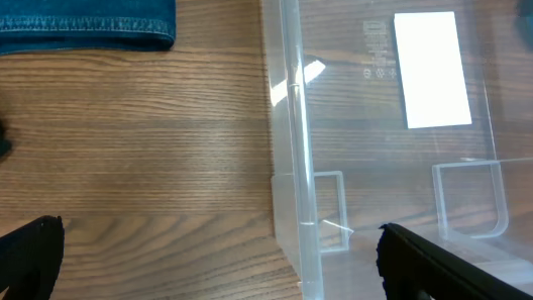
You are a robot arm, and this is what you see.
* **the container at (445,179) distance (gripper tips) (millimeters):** 340
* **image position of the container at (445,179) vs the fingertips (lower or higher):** higher
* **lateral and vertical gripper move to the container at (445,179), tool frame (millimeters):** 235 right, then 133 down
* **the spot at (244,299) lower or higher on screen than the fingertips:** lower
